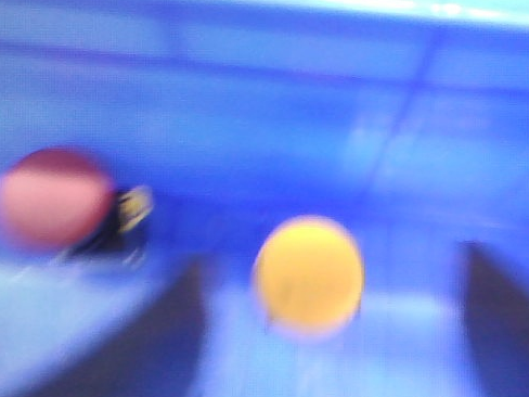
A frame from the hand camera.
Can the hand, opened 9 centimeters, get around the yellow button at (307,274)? Yep.
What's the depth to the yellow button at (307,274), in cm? 18.4 centimeters.
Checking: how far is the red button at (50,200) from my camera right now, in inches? 7.4 inches.
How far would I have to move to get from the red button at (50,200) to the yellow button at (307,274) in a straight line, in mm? 94 millimeters.
